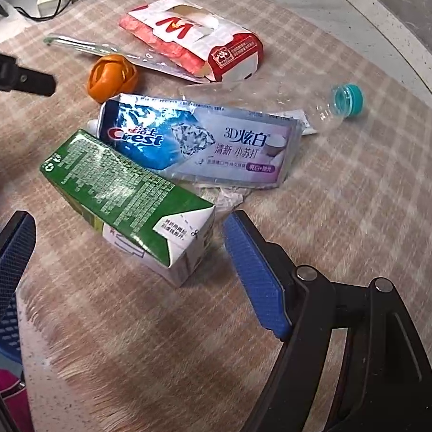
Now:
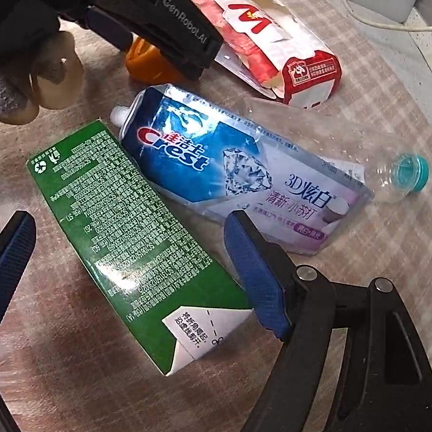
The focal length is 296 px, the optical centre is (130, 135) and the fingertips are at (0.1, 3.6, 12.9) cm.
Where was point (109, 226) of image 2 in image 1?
[103, 185]
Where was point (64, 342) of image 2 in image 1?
[97, 300]
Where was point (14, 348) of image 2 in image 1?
[61, 319]
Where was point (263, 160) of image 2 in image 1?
[201, 124]
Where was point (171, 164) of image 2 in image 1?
[138, 148]
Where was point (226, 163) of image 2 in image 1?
[176, 135]
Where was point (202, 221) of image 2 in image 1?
[170, 178]
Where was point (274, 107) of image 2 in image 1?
[208, 88]
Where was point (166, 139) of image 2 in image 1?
[129, 132]
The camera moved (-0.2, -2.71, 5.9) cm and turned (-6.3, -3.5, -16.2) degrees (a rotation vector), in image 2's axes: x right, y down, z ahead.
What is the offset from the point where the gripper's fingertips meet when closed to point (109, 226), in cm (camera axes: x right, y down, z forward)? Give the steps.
In image 1: (103, 185)
Lens distortion: small
Corrected for the turn = (103, 185) rotated by (6.3, 3.5, 16.2) degrees = (113, 145)
Parallax in y = 145 - 226 = -81 px
Pixels from centre = 145 - 135 = 10 px
Depth = (focal length * move down - pixels from centre * move ahead) / parallax = (296 * (-2.71) - 10 * 5.9) / (-81) = (-802.16 - 59) / (-81) = -861.16 / (-81) = 10.6 cm
Right of the camera = (x - centre x) * depth / focal length = (109 - 130) * 10.6 / 296 = -0.8 cm
Down from the camera = (y - centre y) * depth / focal length = (226 - 135) * 10.6 / 296 = 3.3 cm
Offset = (right, down, depth) - fingertips = (-0.8, 3.3, 10.6) - (0.1, 3.6, 12.9) = (-0.9, -0.3, -2.3) cm
Between the fingers? yes
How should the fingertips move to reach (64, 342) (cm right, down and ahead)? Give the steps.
In image 1: (97, 300)
Lens distortion: too large to triangulate
Estimated depth ≈ 12.0 cm
Right of the camera ≈ -3.3 cm
Down from the camera ≈ 10.5 cm
Offset = (right, down, depth) - fingertips = (-3.3, 10.5, 12.0) - (0.1, 3.6, 12.9) = (-3.4, 6.9, -0.9) cm
Between the fingers? no
